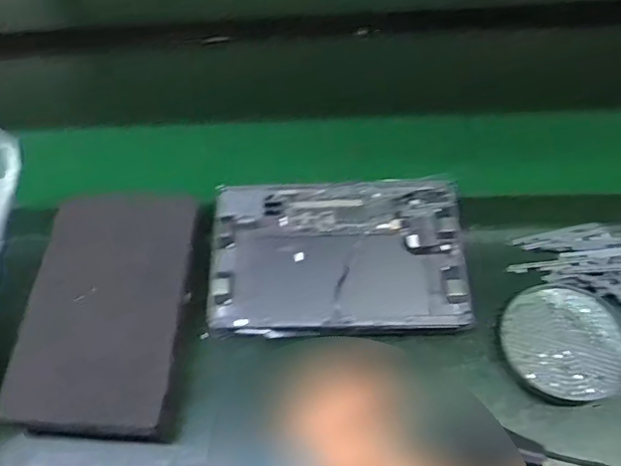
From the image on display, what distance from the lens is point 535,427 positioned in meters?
0.533

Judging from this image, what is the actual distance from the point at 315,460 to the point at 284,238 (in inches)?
9.02

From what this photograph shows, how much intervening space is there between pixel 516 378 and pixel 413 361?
0.097 meters

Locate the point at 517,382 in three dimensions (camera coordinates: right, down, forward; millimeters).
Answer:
(193, 140, 544)

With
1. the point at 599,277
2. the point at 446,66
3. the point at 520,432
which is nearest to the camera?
the point at 520,432

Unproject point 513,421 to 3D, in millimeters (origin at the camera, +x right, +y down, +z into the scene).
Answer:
(187, 176, 537)

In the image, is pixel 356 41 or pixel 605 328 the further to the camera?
pixel 356 41

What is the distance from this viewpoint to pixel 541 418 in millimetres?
536

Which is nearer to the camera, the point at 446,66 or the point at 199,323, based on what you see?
the point at 199,323

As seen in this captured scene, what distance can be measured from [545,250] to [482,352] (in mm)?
152

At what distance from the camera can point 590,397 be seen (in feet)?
1.747

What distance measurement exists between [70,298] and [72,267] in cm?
3.4

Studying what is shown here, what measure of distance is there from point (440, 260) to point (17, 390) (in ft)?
1.402

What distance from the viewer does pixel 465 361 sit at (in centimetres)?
55.2

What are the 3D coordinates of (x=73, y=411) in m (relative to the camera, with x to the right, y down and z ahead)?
(-0.217, 0.163, 0.505)

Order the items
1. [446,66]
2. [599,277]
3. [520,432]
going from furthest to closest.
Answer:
[446,66] > [599,277] > [520,432]

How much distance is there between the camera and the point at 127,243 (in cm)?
58.0

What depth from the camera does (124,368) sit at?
1.727 ft

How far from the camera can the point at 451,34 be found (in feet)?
4.097

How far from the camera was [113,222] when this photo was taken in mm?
592

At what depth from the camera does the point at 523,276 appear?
61.4cm

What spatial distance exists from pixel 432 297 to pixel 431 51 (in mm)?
901

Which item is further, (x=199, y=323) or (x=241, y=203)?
(x=241, y=203)
